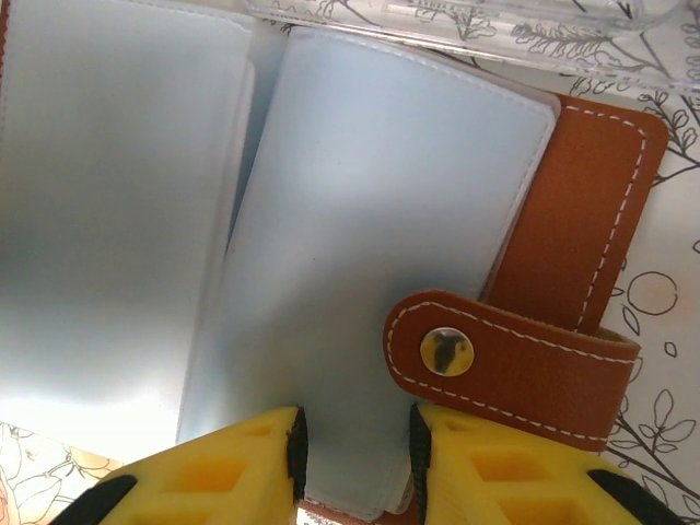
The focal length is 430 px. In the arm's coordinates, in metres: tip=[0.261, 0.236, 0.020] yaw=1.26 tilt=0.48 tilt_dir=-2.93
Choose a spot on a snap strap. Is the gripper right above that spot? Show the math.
Snap strap: pixel (503, 354)
Spot straight below the gripper: (358, 424)
Offset right in the picture ≈ 0.030 m
Offset up in the picture ≈ 0.019 m
Picture right, in the arm's axes = (cos(yaw), sin(yaw)) = (cos(1.26), sin(1.26)) = (0.306, 0.952)
Picture up, in the arm's axes = (-sin(yaw), cos(yaw)) = (-0.952, 0.306)
Move = offset right × picture right + offset up × picture up = 0.030 × (0.306, 0.952) + 0.019 × (-0.952, 0.306) = (-0.009, 0.034) m
New position = tip + move = (0.261, 0.236) + (-0.009, 0.034) = (0.252, 0.270) m
Distance to move = √((-0.009)² + 0.034²) = 0.035 m
Lined up (within 0.02 m)? 0.035 ≥ 0.02, so no
